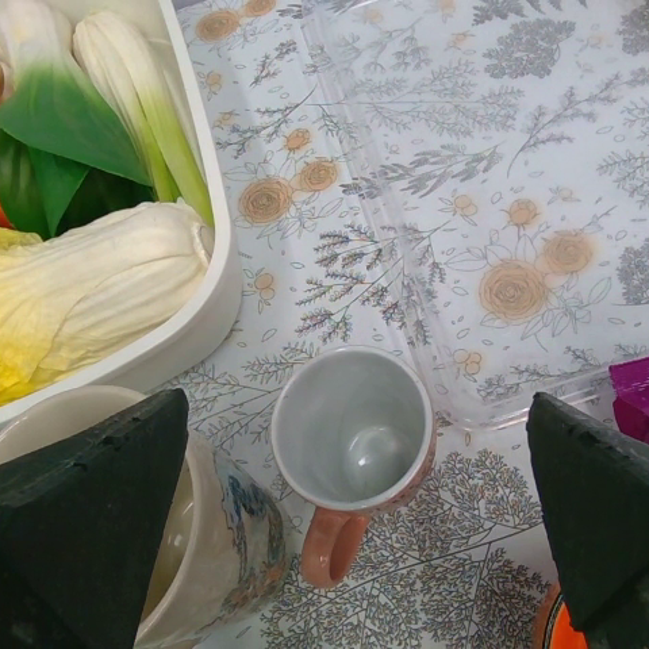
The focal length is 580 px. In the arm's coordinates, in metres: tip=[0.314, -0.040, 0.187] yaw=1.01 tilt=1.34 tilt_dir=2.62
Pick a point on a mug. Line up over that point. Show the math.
Mug: pixel (352, 419)
Going straight down, the gripper lands at: (398, 479)
Error right in the image: about -0.032 m
Error up in the image: about 0.047 m
Image right, in the arm's axes = (cos(yaw), sin(yaw)) = (cos(1.01), sin(1.01)) = (0.532, 0.847)
Image up, in the arm's axes = (-sin(yaw), cos(yaw)) = (-0.847, 0.532)
Move = error right * image right + error up * image up = -0.032 * (0.532, 0.847) + 0.047 * (-0.847, 0.532) = (-0.057, -0.002) m
New position = tip + move = (0.314, -0.040) + (-0.057, -0.002) = (0.257, -0.042) m
Length of the move = sqrt((-0.057)^2 + (-0.002)^2) = 0.057 m
Lined up before the move (within 0.02 m)? 0.057 >= 0.02, so no
